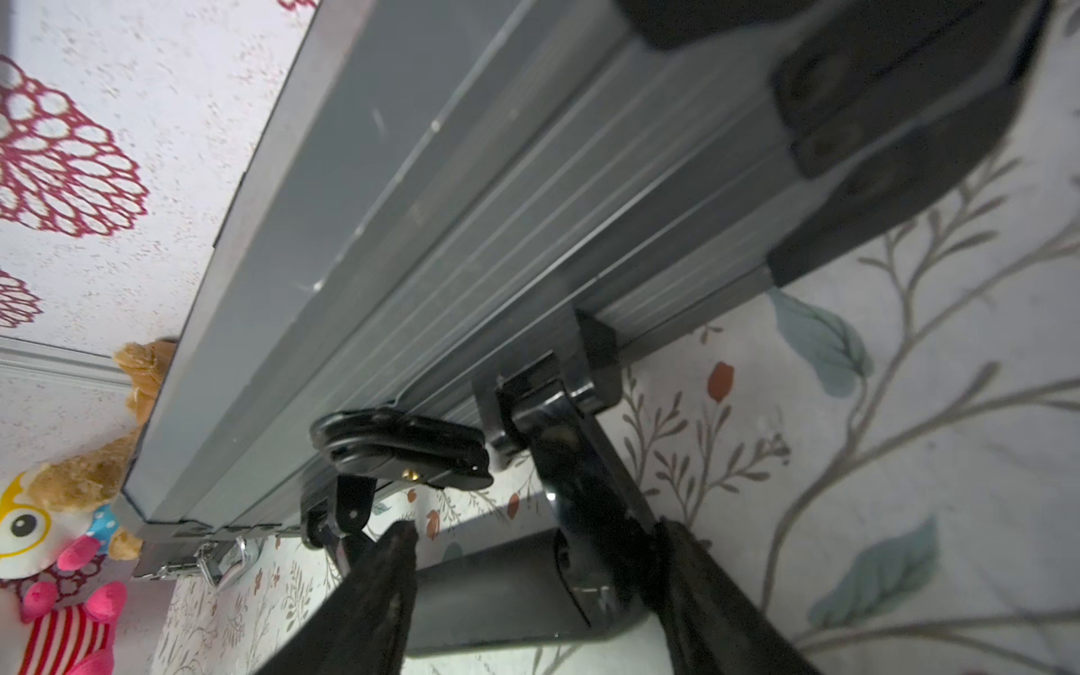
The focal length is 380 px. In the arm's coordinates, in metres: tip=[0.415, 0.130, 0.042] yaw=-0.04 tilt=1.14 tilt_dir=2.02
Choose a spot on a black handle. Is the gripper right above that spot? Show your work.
Black handle: at (514, 591)
Spot straight below the gripper: (548, 545)
Gap right in the image: about -0.014 m
Gap up in the image: about -0.011 m
Image right, in the arm's axes = (cos(yaw), sin(yaw)) = (cos(-0.04), sin(-0.04)) = (0.999, -0.040)
Image up, in the arm's axes = (-sin(yaw), cos(yaw)) = (0.040, 0.999)
Move = gap right * image right + gap up * image up = -0.014 * (0.999, -0.040) + (-0.011) * (0.040, 0.999) = (-0.014, -0.010) m
Target = tip + move = (0.415, 0.130) + (-0.014, -0.010) = (0.401, 0.120) m
Length of the move = sqrt((-0.014)^2 + (-0.010)^2) = 0.017 m
Lined up (within 0.02 m)? 0.017 < 0.02, so yes
